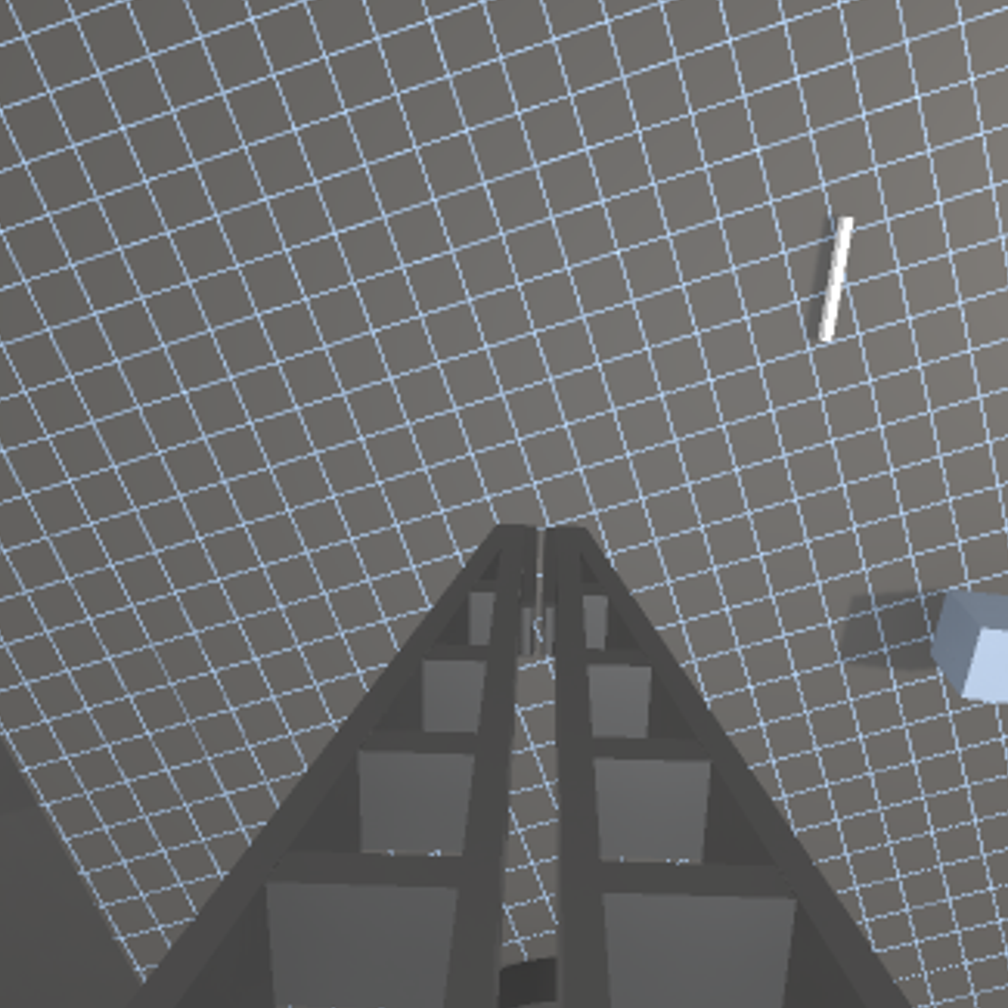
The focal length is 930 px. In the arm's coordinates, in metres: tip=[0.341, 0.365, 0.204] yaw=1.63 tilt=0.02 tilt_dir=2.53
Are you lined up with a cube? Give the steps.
Cube: pixel (994, 646)
Spot straight below the gripper: (540, 355)
Offset right in the image ≈ 0.132 m
Offset up in the image ≈ -0.078 m
Image right, in the arm's axes = (cos(yaw), sin(yaw)) = (cos(1.63), sin(1.63)) = (-0.059, 0.998)
Image up, in the arm's axes = (-sin(yaw), cos(yaw)) = (-0.998, -0.059)
Move = offset right × image right + offset up × image up = 0.132 × (-0.059, 0.998) + (-0.078) × (-0.998, -0.059) = (0.070, 0.136) m
Goal = tip + move = (0.341, 0.365) + (0.070, 0.136) = (0.411, 0.501) m
Length of the move = √(0.070² + 0.136²) = 0.153 m
Lined up (within 0.02 m)? 0.153 ≥ 0.02, so no
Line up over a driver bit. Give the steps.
Driver bit: pixel (835, 277)
Spot straight below the gripper: (540, 355)
Offset right in the image ≈ 0.081 m
Offset up in the image ≈ 0.025 m
Image right, in the arm's axes = (cos(yaw), sin(yaw)) = (cos(1.63), sin(1.63)) = (-0.059, 0.998)
Image up, in the arm's axes = (-sin(yaw), cos(yaw)) = (-0.998, -0.059)
Move = offset right × image right + offset up × image up = 0.081 × (-0.059, 0.998) + 0.025 × (-0.998, -0.059) = (-0.030, 0.079) m
Goal = tip + move = (0.341, 0.365) + (-0.030, 0.079) = (0.311, 0.444) m
Length of the move = √((-0.030)² + 0.079²) = 0.085 m
Lined up before moving (within 0.02 m)? 0.085 ≥ 0.02, so no
